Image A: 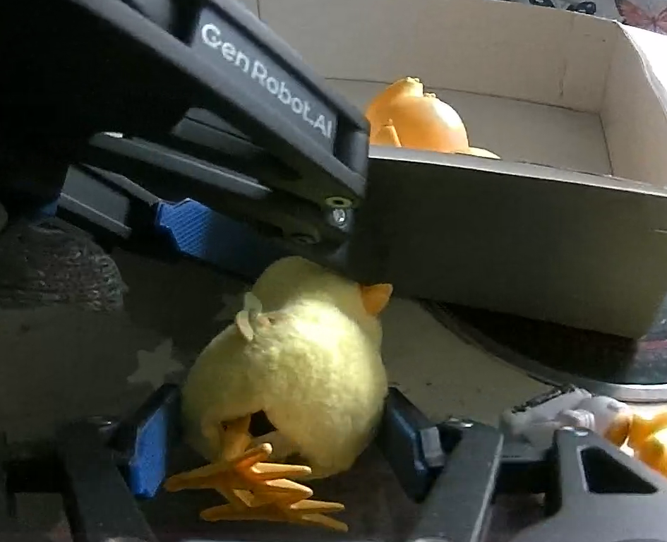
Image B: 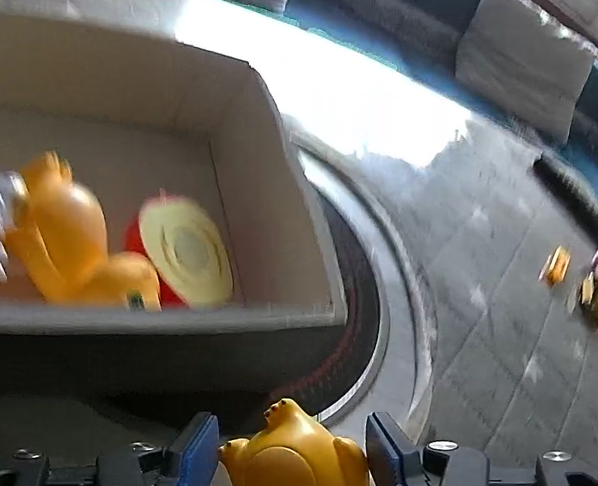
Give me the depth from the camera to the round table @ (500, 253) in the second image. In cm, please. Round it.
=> 45
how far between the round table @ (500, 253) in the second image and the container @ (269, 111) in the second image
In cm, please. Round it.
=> 27
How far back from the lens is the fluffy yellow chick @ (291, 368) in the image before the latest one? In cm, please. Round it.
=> 12
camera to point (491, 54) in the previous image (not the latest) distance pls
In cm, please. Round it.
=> 30
